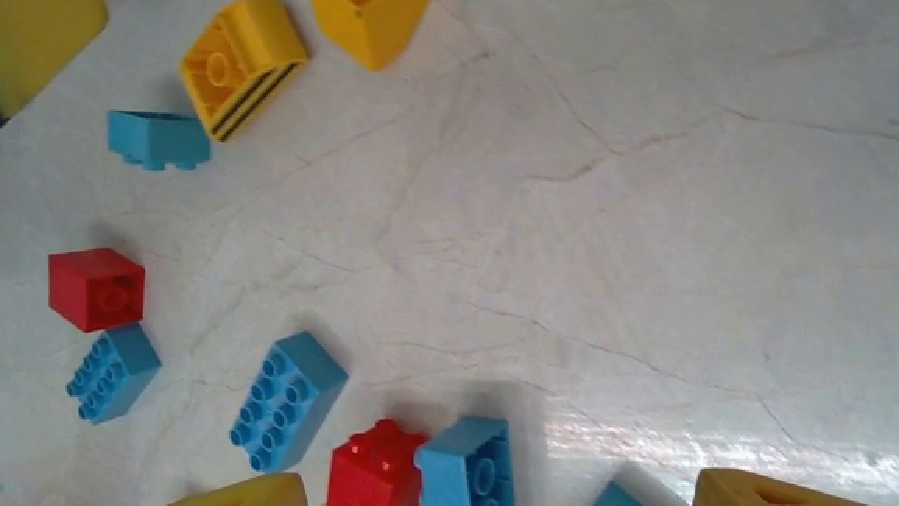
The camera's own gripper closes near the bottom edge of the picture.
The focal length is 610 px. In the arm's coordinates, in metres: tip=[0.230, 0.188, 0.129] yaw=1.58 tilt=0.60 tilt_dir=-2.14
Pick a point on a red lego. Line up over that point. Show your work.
Red lego: at (95, 284)
Where the gripper would land: (682, 336)
Gap right in the picture ≈ -0.295 m
Gap up in the picture ≈ 0.001 m
Picture right, in the arm's axes = (cos(yaw), sin(yaw)) = (cos(1.58), sin(1.58)) = (-0.009, 1.000)
Picture up, in the arm's axes = (-sin(yaw), cos(yaw)) = (-1.000, -0.009)
Move = gap right · picture right + gap up · picture up = -0.295 · (-0.009, 1.000) + 0.001 · (-1.000, -0.009) = (0.002, -0.295) m
Target = tip + move = (0.230, 0.188) + (0.002, -0.295) = (0.232, -0.107) m
Length of the move = √(0.002² + (-0.295)²) = 0.295 m
Lined up before the move (within 0.02 m)? 0.295 ≥ 0.02, so no
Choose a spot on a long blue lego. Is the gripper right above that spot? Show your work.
Long blue lego: at (466, 466)
Where the gripper would land: (682, 336)
Gap right in the picture ≈ -0.067 m
Gap up in the picture ≈ -0.049 m
Picture right, in the arm's axes = (cos(yaw), sin(yaw)) = (cos(1.58), sin(1.58)) = (-0.009, 1.000)
Picture up, in the arm's axes = (-sin(yaw), cos(yaw)) = (-1.000, -0.009)
Move = gap right · picture right + gap up · picture up = -0.067 · (-0.009, 1.000) + (-0.049) · (-1.000, -0.009) = (0.050, -0.067) m
Target = tip + move = (0.230, 0.188) + (0.050, -0.067) = (0.280, 0.121) m
Length of the move = √(0.050² + (-0.067)²) = 0.084 m
Lined up (within 0.02 m)? 0.084 ≥ 0.02, so no
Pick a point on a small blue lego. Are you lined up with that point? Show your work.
Small blue lego: at (123, 365)
Where the gripper would land: (682, 336)
Gap right in the picture ≈ -0.295 m
Gap up in the picture ≈ -0.046 m
Picture right, in the arm's axes = (cos(yaw), sin(yaw)) = (cos(1.58), sin(1.58)) = (-0.009, 1.000)
Picture up, in the arm's axes = (-sin(yaw), cos(yaw)) = (-1.000, -0.009)
Move = gap right · picture right + gap up · picture up = -0.295 · (-0.009, 1.000) + (-0.046) · (-1.000, -0.009) = (0.049, -0.295) m
Target = tip + move = (0.230, 0.188) + (0.049, -0.295) = (0.279, -0.107) m
Length of the move = √(0.049² + (-0.295)²) = 0.299 m
Lined up (within 0.02 m)? 0.299 ≥ 0.02, so no
